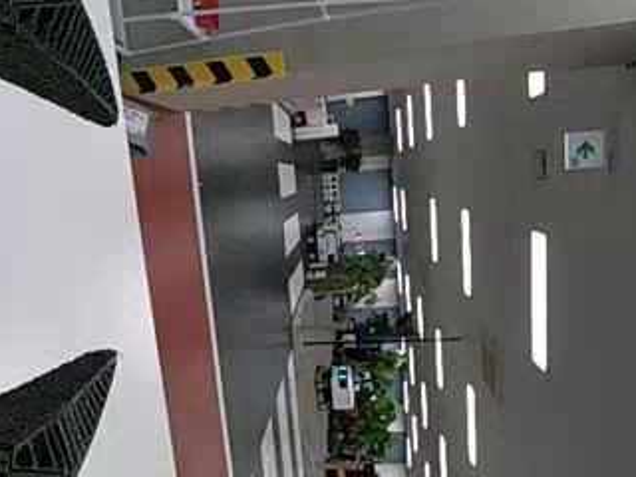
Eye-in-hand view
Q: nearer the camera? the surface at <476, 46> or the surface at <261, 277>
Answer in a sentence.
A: The nearer to the camera, of the surface at <476, 46> and the surface at <261, 277>, is the surface at <476, 46>.
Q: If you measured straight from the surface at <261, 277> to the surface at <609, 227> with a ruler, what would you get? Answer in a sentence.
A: The Euclidean distance from the surface at <261, 277> to the surface at <609, 227> measures 3.33 m.
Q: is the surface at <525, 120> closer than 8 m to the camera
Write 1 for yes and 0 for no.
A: 1
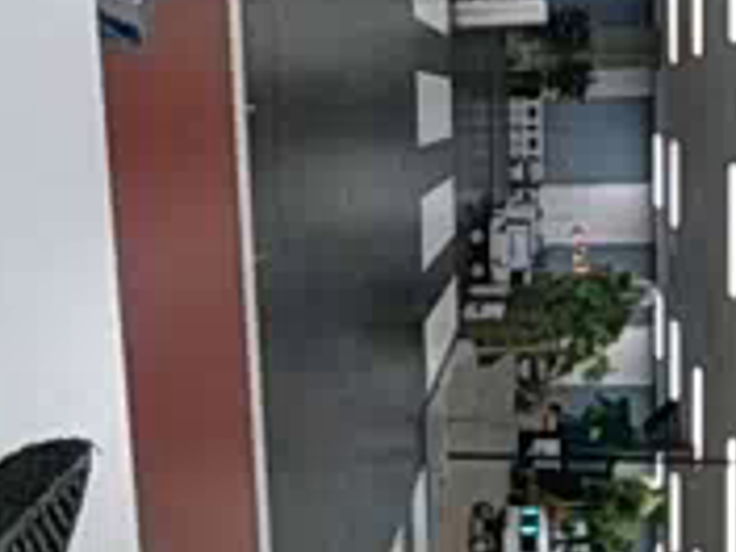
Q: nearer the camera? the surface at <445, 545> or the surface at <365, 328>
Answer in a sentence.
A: The nearer to the camera, of the surface at <445, 545> and the surface at <365, 328>, is the surface at <365, 328>.
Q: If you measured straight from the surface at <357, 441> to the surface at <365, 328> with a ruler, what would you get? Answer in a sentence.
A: The Euclidean distance from the surface at <357, 441> to the surface at <365, 328> measures 0.60 m.
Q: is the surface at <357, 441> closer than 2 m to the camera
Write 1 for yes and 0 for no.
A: 0
